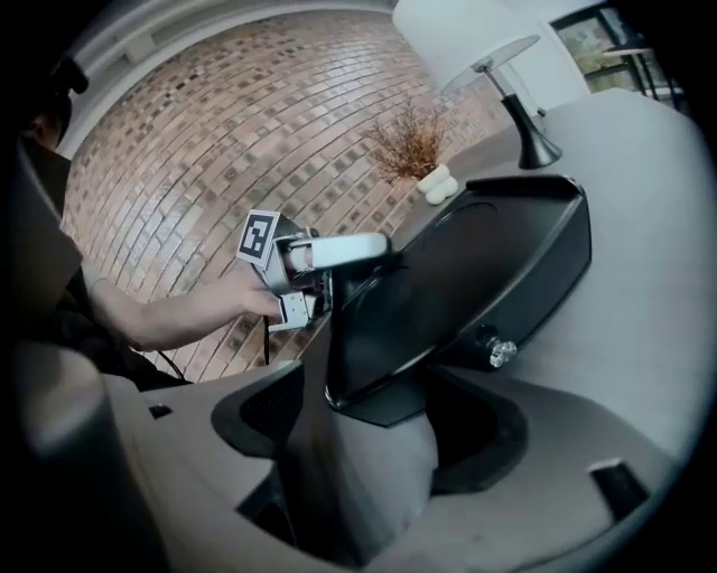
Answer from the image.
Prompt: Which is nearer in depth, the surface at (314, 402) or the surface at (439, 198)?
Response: The surface at (314, 402)

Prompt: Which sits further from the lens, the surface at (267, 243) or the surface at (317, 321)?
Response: The surface at (317, 321)

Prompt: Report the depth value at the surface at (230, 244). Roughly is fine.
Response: Approx. 46 cm

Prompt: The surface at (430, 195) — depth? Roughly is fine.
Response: Approx. 39 cm

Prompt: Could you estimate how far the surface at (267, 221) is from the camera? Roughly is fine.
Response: Approx. 18 cm

